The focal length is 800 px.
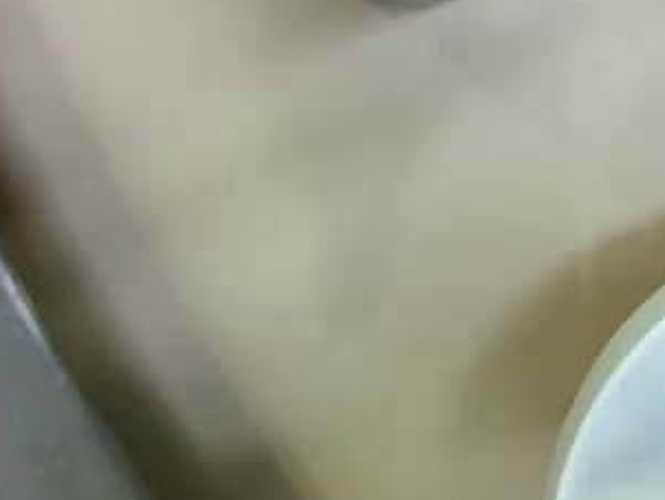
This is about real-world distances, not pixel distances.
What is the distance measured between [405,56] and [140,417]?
0.096 meters

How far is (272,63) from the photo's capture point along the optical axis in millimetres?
156

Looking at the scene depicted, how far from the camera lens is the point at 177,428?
173 mm

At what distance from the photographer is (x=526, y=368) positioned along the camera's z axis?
17.4 centimetres

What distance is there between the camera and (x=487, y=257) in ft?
0.552

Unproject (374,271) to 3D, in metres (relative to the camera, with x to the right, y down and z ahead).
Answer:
(0.009, 0.004, 0.168)

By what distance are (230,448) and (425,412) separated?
44 mm

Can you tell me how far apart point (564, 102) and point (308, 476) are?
0.100m

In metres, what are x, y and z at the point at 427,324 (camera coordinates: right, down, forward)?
(0.020, 0.016, 0.171)

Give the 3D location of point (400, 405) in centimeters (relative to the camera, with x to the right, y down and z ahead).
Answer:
(1.5, 3.5, 17.6)

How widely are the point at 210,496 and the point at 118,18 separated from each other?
0.106 m

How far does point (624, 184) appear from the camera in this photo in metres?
0.166

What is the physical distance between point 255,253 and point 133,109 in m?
0.038

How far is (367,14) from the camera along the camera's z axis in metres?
0.154

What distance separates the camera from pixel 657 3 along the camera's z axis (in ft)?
0.514

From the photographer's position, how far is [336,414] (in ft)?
0.575

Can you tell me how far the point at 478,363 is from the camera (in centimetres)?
17.4

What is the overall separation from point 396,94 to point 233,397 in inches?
2.89
